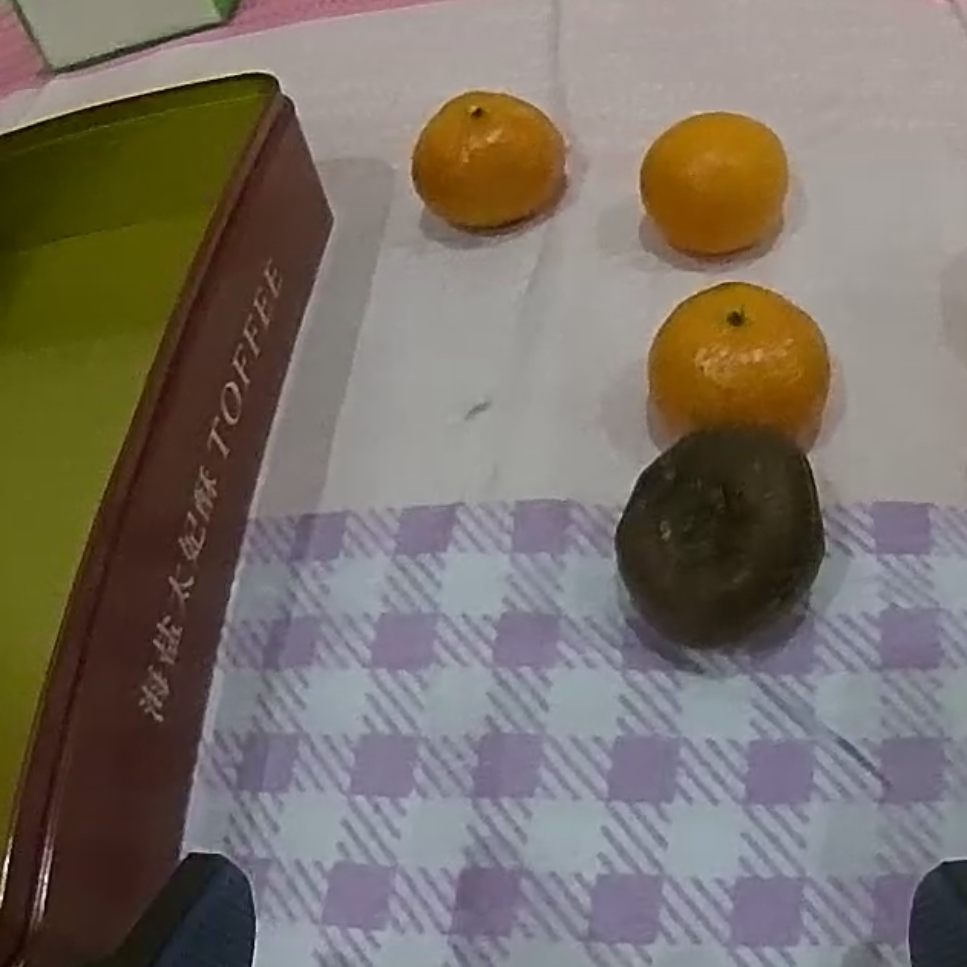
Edge to edge, the dark passion fruit at (722, 543) spans 4 cm.
The nearer to the camera, of the smaller orange at (492, 155) and the dark passion fruit at (722, 543), is the dark passion fruit.
The actual distance between the dark passion fruit at (722, 543) and the smaller orange at (492, 155) is close to 13 cm.
